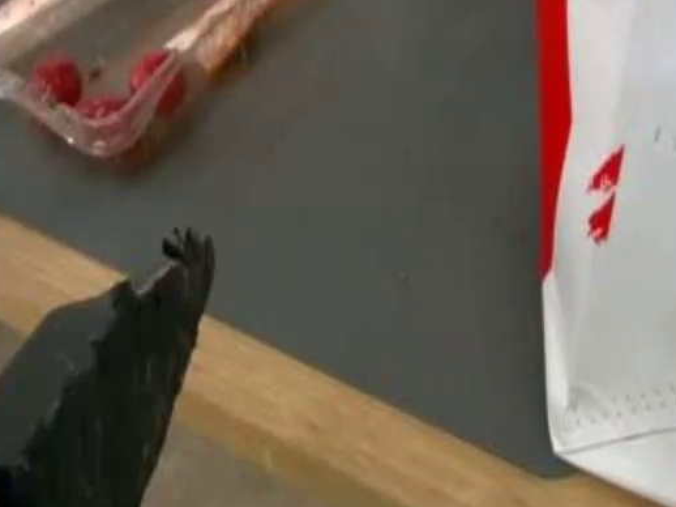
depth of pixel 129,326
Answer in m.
0.102 metres
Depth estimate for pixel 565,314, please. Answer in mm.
197 millimetres
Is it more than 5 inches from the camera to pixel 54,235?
Yes
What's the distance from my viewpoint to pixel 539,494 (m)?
0.202 metres
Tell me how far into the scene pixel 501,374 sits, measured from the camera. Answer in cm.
23.0 centimetres
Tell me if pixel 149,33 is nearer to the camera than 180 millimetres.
No
